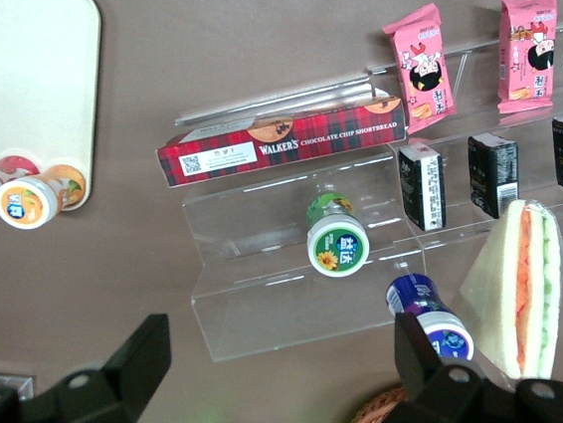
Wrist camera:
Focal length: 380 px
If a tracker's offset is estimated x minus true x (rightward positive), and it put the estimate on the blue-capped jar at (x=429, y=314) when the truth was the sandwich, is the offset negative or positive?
negative
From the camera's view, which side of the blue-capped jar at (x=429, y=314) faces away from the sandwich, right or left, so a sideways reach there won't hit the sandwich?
left
